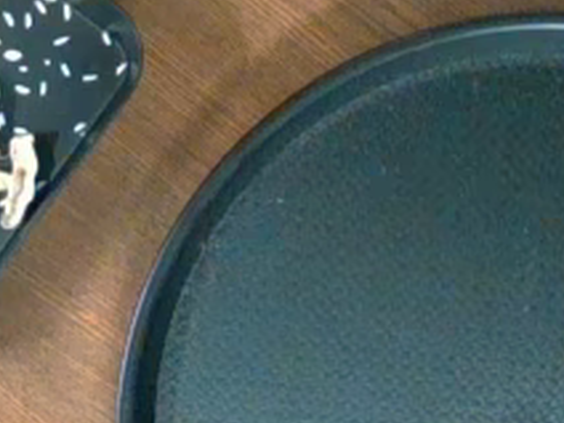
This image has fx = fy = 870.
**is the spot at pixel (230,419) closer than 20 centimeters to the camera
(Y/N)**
N

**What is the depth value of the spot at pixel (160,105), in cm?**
about 38.0 centimeters

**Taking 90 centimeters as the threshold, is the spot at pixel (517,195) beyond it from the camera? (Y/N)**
N

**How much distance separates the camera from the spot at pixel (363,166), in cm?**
about 38.6 centimeters

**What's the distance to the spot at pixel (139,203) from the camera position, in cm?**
about 38.2 centimeters

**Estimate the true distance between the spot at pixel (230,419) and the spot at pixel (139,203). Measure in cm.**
about 10.5 centimeters

